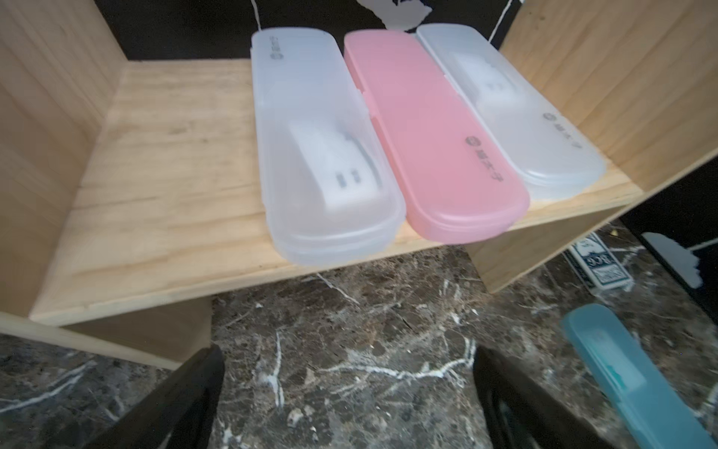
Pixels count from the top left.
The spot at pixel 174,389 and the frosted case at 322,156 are 11.3 cm apart.
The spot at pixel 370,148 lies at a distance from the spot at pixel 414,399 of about 27.1 cm.
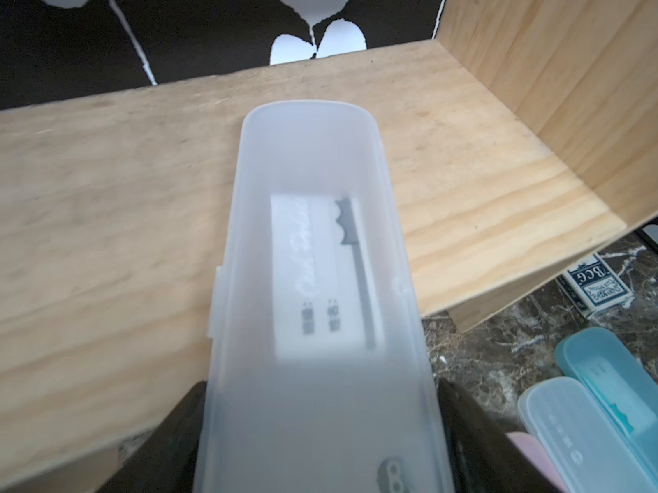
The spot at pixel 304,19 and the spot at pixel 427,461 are 39.9 cm apart.
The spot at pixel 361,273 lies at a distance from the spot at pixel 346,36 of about 35.5 cm.
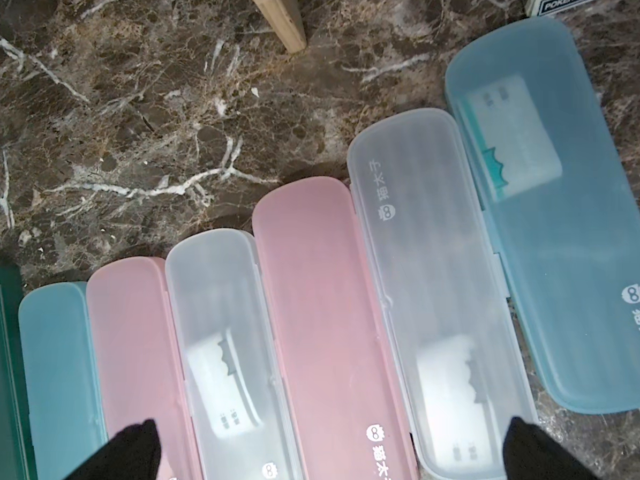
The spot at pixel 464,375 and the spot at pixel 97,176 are 33.0 cm apart.
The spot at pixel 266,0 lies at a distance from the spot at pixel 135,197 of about 18.8 cm.
